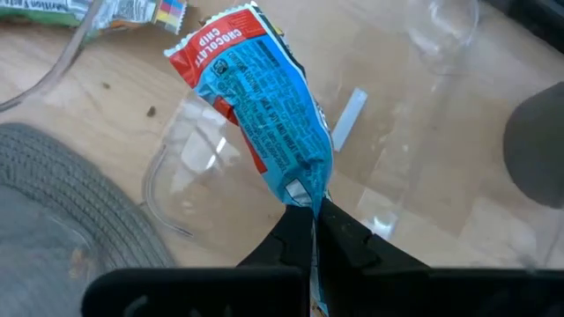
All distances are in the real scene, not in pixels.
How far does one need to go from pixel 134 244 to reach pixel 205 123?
7.4 centimetres

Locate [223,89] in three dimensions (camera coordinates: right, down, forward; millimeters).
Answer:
(-20, -24, 94)

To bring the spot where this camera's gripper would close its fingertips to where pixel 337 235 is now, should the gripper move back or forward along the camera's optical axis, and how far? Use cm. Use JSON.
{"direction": "back", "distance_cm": 3.5}

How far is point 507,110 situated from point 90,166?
0.843 feet

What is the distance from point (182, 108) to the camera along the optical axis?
15.7cm

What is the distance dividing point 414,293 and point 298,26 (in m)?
0.16

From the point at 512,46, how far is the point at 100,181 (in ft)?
0.89

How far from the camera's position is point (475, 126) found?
0.604 ft

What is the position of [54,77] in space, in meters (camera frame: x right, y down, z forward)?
(-0.120, -0.043, 0.148)

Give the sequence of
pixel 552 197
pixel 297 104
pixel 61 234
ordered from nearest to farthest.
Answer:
pixel 297 104, pixel 61 234, pixel 552 197

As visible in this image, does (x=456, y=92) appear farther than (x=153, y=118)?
Yes

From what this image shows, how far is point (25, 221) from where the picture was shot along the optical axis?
14.0 cm

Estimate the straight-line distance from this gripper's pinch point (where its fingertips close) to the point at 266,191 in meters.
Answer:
0.06

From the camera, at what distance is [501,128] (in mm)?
187

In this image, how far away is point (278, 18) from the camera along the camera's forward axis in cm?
16.8

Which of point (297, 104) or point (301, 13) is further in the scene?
point (301, 13)

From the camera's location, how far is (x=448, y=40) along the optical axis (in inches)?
7.29

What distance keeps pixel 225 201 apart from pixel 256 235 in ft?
0.08

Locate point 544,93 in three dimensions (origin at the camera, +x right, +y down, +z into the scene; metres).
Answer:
(0.166, -0.042, 0.179)

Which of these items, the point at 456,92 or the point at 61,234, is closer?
the point at 61,234

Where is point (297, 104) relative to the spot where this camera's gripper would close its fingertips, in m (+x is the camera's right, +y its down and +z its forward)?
(-0.006, -0.037, -0.016)

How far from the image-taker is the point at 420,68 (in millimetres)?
181

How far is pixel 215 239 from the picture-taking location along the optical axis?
155mm

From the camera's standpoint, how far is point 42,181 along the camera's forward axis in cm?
14.3

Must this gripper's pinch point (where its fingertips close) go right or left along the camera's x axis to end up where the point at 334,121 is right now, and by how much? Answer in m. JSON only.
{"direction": "right", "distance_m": 0.020}

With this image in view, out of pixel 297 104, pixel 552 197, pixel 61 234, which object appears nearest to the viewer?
pixel 297 104

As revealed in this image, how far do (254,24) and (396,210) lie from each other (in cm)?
13.3
